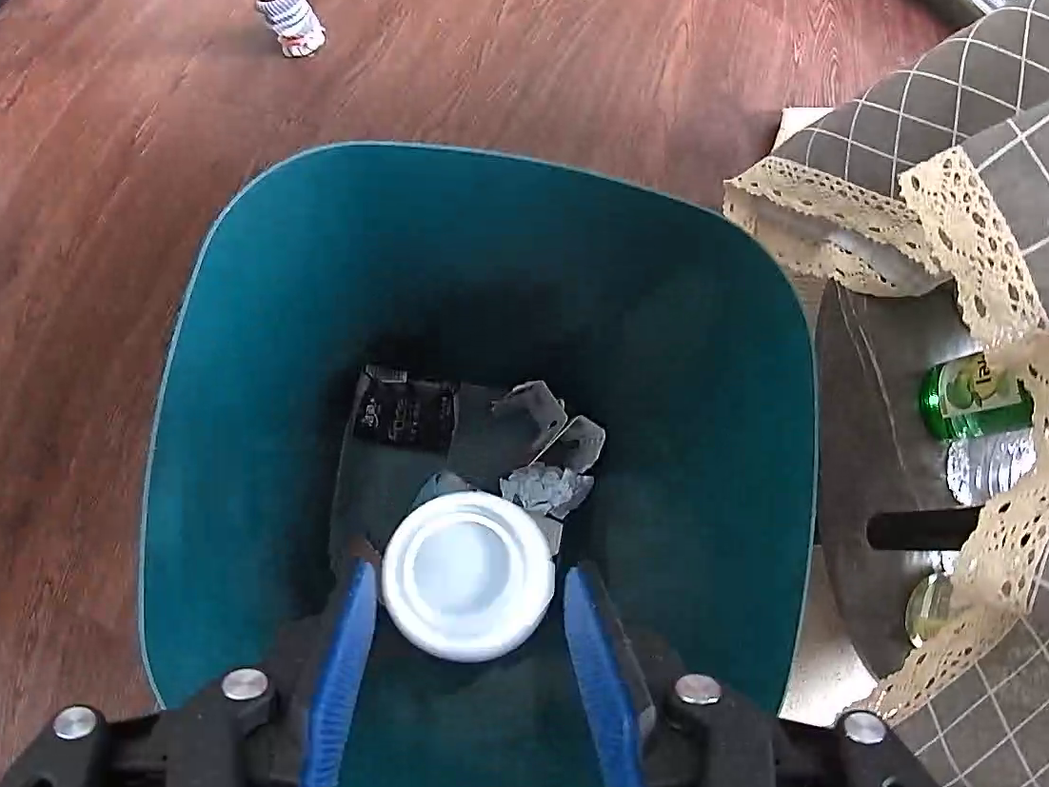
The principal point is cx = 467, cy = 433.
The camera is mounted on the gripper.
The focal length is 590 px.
[request] Determine the 3D coordinates of the white lid in the camera frame, defined as x right, y down, z forward, and express them in cm.
[reply] (0.0, 3.3, 12.8)
